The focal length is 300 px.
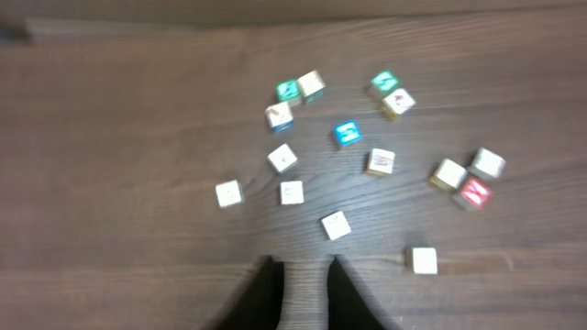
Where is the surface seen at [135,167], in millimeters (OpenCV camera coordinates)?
(-243, 2, 452)

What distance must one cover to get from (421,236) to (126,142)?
1.523ft

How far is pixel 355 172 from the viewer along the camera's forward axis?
0.441m

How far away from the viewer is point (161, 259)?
42.5cm

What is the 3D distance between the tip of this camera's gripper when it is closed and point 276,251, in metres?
0.340

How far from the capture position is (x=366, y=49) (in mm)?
479

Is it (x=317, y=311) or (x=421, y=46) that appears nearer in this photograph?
(x=317, y=311)

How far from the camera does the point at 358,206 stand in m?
0.432

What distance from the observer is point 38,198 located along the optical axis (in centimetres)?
44.7

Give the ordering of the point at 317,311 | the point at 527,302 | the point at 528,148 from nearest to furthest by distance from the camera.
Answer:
the point at 317,311 → the point at 527,302 → the point at 528,148

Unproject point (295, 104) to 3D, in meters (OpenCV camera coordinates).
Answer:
(0.002, -0.095, 0.458)

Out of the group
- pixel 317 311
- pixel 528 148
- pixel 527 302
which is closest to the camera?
pixel 317 311

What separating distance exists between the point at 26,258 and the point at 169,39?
0.396m

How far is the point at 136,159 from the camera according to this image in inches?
17.90

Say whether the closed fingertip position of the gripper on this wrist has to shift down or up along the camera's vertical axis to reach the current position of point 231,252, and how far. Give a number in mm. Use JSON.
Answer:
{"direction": "down", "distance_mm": 90}

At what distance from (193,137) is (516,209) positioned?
19.19 inches

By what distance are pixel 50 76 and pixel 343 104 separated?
1.577 ft

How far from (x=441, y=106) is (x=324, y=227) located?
0.849 ft

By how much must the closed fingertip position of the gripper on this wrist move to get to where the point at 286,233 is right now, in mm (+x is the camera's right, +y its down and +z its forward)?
(-11, 63, 332)

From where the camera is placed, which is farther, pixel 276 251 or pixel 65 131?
pixel 65 131

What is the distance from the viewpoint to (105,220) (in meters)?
0.438

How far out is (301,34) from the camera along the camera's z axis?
19.17 inches

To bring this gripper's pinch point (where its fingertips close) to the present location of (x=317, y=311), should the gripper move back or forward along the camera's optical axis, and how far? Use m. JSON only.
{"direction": "back", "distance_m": 0.032}

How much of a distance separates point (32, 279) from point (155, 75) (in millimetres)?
349

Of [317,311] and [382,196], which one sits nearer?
[317,311]

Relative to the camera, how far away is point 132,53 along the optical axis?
0.490 meters

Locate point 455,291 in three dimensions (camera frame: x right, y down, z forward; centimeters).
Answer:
(22.1, 17.3, 40.7)
